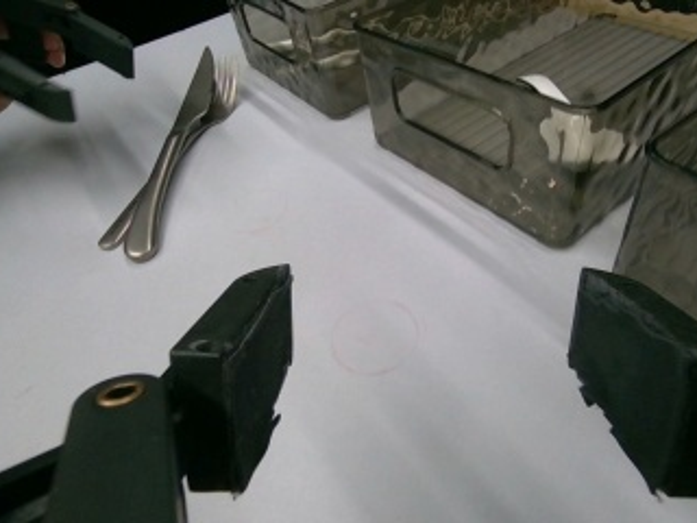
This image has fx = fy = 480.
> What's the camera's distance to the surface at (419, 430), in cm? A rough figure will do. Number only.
18
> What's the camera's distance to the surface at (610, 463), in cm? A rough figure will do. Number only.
16
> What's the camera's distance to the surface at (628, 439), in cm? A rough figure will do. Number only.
8
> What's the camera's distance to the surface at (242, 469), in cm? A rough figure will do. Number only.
7
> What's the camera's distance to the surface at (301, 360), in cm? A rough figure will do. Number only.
21
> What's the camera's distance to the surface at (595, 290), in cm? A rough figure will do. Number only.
9
